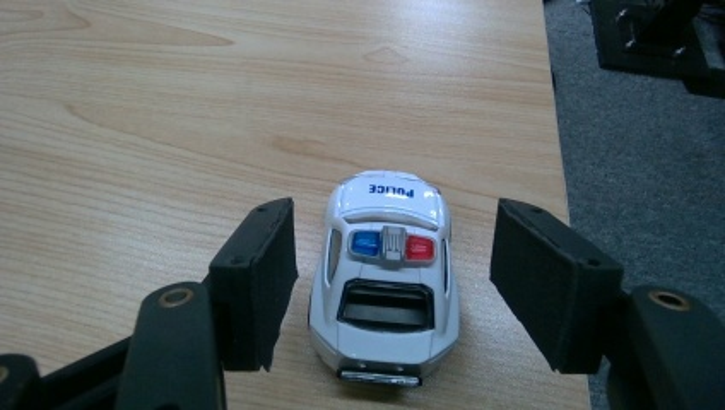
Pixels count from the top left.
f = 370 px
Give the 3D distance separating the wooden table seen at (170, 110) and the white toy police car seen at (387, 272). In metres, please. My estimate is 0.124 metres.
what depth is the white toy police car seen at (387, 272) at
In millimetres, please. About 92 millimetres.
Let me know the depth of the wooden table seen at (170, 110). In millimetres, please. About 158 millimetres.
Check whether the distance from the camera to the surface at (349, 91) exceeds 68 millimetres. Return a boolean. True
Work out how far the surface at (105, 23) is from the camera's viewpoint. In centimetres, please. Depth: 18.1 centimetres.
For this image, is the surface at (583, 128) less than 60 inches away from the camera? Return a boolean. True
